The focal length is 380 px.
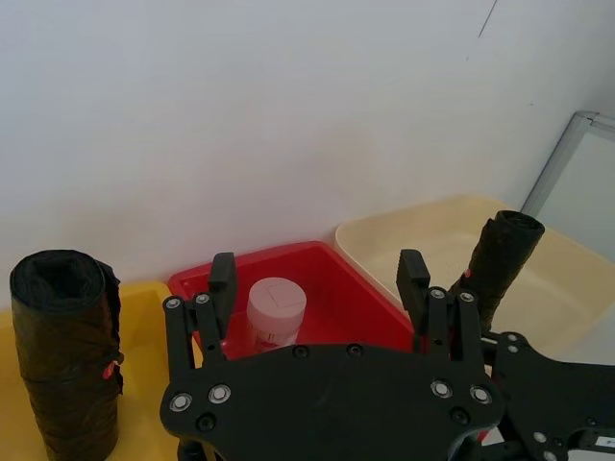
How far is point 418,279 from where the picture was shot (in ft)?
0.514

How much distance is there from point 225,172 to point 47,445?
0.234 meters

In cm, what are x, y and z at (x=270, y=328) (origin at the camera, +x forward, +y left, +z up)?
(32.6, 3.1, -8.4)

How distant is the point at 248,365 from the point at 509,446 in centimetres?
16.3

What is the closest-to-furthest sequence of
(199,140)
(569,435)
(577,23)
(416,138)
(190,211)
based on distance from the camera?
1. (569,435)
2. (199,140)
3. (190,211)
4. (416,138)
5. (577,23)

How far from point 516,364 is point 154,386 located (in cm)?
28.6

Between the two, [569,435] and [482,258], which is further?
[482,258]

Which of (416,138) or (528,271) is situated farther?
(528,271)

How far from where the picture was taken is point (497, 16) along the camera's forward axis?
1.424 ft

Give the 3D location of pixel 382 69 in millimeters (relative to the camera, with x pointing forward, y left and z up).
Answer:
(382, -77, 164)

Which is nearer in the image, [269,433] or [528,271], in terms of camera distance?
[269,433]

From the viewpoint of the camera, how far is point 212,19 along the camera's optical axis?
10.14 inches

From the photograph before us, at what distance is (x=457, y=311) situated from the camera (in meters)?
0.146

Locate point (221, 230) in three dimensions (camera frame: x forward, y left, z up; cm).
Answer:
(36.2, 8.1, 0.1)

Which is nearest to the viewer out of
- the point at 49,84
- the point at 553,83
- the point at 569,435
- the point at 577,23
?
the point at 569,435

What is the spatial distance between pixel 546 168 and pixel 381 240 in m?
0.525

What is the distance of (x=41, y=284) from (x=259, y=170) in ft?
0.681

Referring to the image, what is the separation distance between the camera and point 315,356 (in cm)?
11.5

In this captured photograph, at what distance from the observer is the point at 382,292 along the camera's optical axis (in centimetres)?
39.2

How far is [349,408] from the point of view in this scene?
3.95 inches

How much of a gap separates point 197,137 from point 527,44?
0.470 m

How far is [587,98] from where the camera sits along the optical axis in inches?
29.44

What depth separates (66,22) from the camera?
20.9cm
